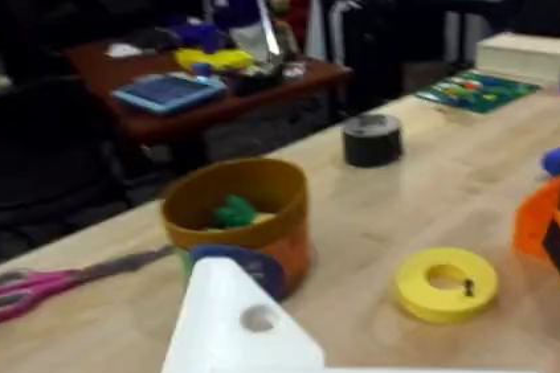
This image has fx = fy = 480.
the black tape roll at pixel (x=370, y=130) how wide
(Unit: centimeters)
8.0 cm
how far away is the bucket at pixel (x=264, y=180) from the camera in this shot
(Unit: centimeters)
52.0 cm
